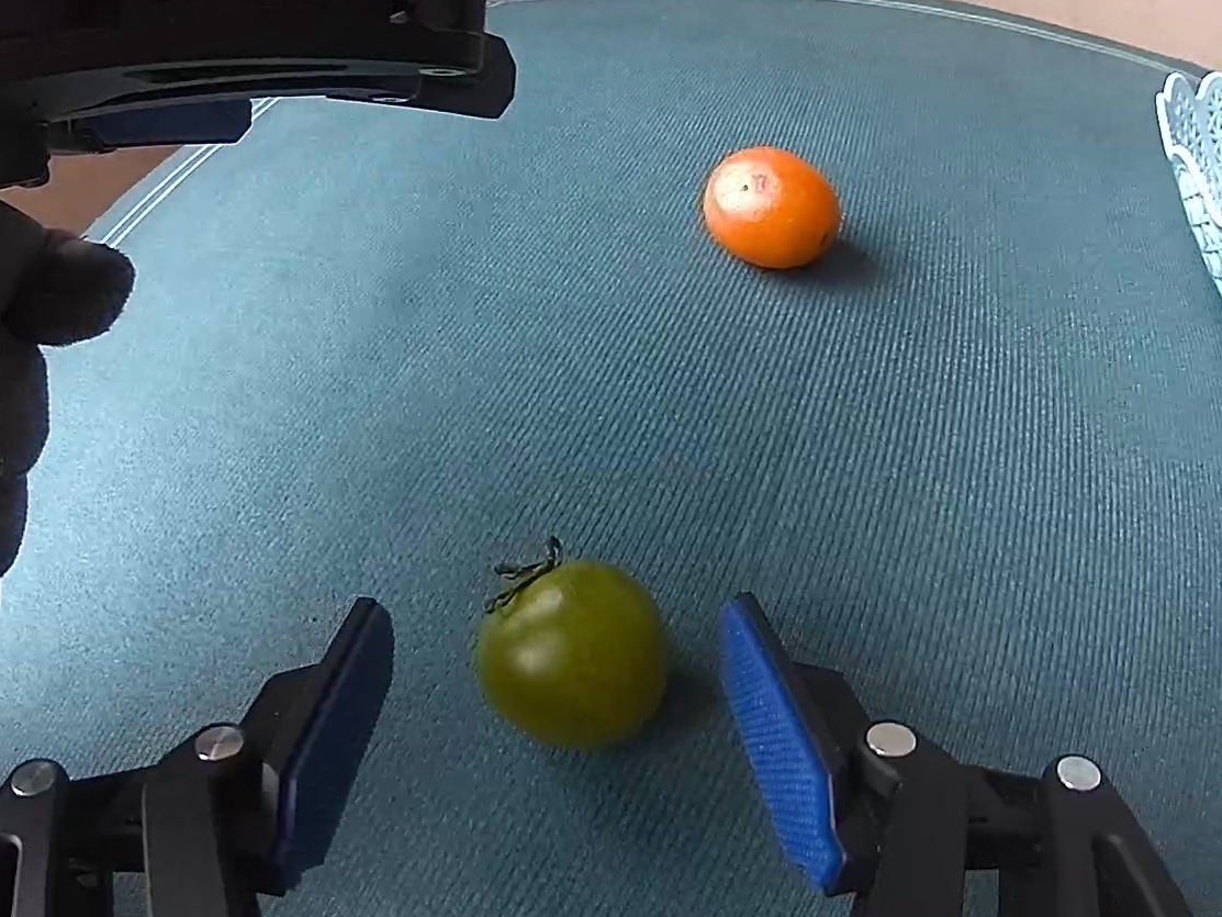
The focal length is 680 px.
Putting the green fruit near [570, 649] into the spot the big orange near [771, 208] currently occupies means moving it which way in the image, right or left?
right

To crop the big orange near [771, 208] out of this picture while leaving the green fruit near [570, 649] in, which edge, right or left, should the crop come from?
right

Would a depth camera at this viewpoint give the green fruit near [570, 649] a greater depth reading than the big orange near [771, 208]?
no

